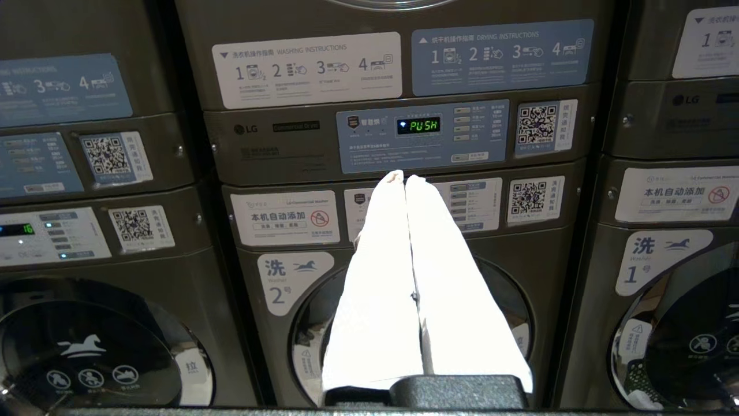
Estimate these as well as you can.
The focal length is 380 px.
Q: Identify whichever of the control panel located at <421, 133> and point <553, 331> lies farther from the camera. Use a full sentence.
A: Ranking the control panel located at <421, 133> and point <553, 331> by depth, the farther comes out as point <553, 331>.
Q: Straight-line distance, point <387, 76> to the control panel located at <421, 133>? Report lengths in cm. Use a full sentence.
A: The direct distance between point <387, 76> and the control panel located at <421, 133> works out to 10.6 centimeters.
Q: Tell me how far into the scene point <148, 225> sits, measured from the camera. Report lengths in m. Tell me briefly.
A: The distance from the camera to point <148, 225> is 0.692 meters.
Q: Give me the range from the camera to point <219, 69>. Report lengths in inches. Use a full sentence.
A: The estimated depth of point <219, 69> from the camera is 22.7 inches.
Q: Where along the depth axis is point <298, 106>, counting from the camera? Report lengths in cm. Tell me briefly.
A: Measured from the camera, point <298, 106> is 59.9 centimeters away.
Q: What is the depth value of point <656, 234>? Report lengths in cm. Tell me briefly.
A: The distance between the lens and point <656, 234> is 71.0 centimeters.
